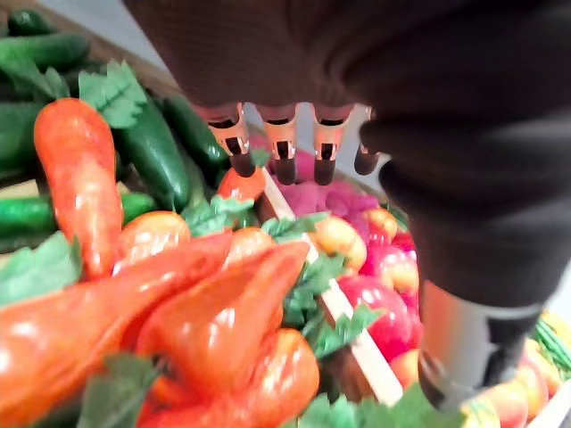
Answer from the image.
pixel (391,58) distance from viewpoint: 5.1 cm
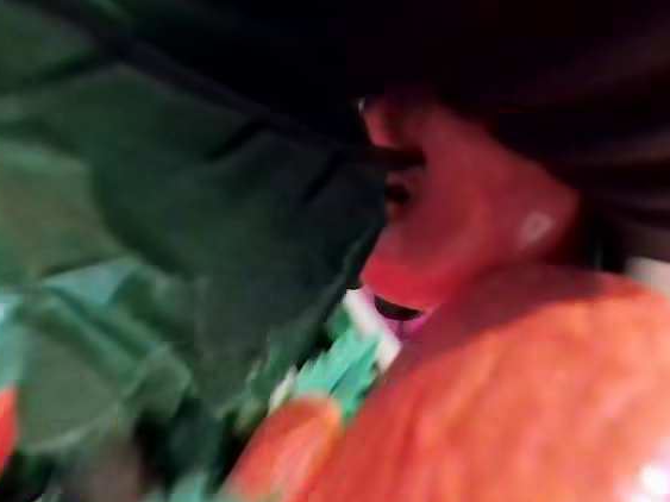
pixel (100,234) distance from viewpoint: 9.2 cm
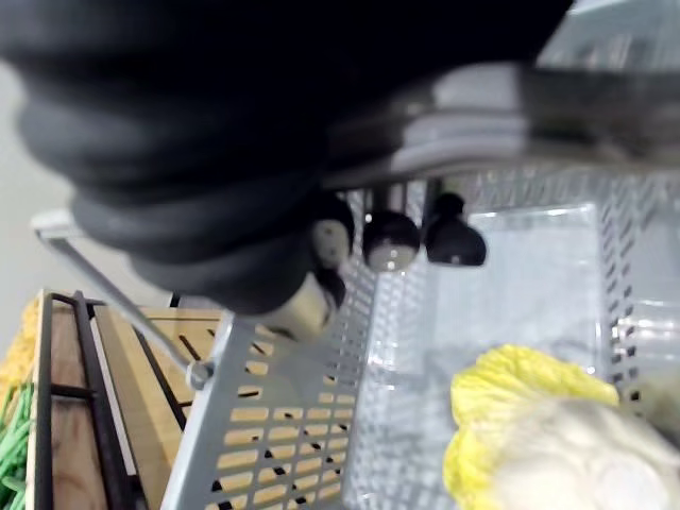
pixel (334,236) distance from viewpoint: 9.7 cm
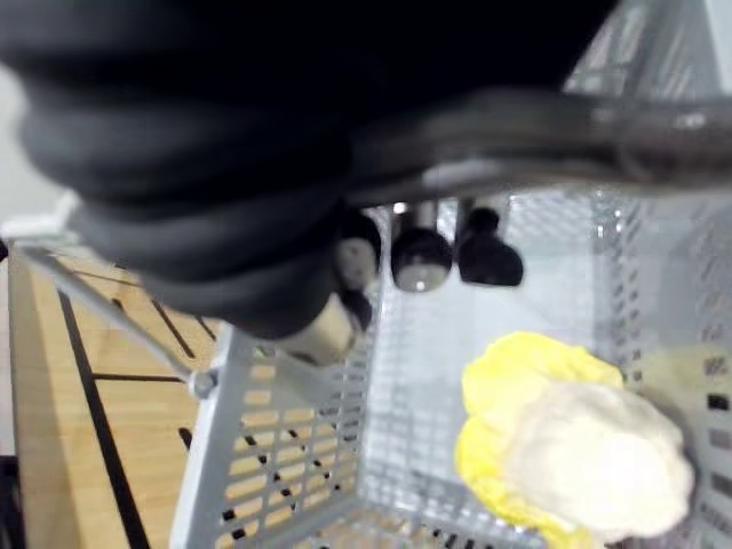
pixel (244,352) distance from viewpoint: 20.2 cm
